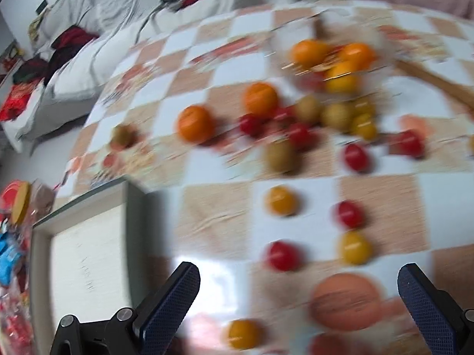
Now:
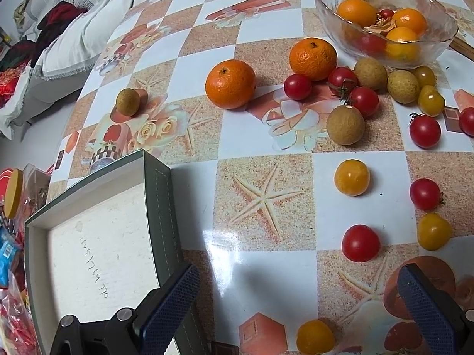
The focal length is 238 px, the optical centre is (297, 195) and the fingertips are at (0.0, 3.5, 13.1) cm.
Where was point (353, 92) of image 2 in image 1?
[290, 128]
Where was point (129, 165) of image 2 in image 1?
[114, 187]
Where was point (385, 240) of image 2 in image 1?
[307, 255]
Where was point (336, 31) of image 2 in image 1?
[287, 72]
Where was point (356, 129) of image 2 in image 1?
[282, 160]
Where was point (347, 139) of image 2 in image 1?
[279, 168]
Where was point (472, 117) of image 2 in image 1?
[406, 140]
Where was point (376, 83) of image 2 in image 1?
[313, 117]
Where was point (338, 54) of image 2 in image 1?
[286, 94]
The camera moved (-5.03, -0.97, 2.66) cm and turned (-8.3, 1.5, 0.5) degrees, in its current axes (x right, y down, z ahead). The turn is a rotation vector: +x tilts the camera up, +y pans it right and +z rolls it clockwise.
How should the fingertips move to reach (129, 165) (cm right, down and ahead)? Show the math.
Same point in image 1: (114, 187)
Lens distortion: too large to triangulate
Depth ≈ 13.6 cm
Right of the camera ≈ -11.8 cm
Down from the camera ≈ -2.1 cm
Offset = (right, down, depth) - fingertips = (-11.8, -2.1, 13.6) - (0.0, 3.5, 13.1) = (-11.8, -5.6, 0.5) cm
Is that point where the fingertips would close? no
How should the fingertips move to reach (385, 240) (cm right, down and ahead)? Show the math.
Same point in image 1: (307, 255)
Lens distortion: small
With the camera's turn undone = (307, 255) rotated by (8.3, -1.5, -0.5) degrees = (301, 219)
Disparity in x = 301 - 385 = -84 px
Pixels from centre = 301 - 297 = 4 px
Depth = (focal length × move right - pixels from centre × move ahead) / disparity = (238 × (-5.03) - 4 × 2.66) / (-84) = (-1197.14 - 10.64) / (-84) = -1207.78 / (-84) = 14.4 cm
Right of the camera ≈ 5.6 cm
Down from the camera ≈ 2.8 cm
Offset = (right, down, depth) - fingertips = (5.6, 2.8, 14.4) - (0.0, 3.5, 13.1) = (5.6, -0.7, 1.3) cm
Is that point where the fingertips would close? no
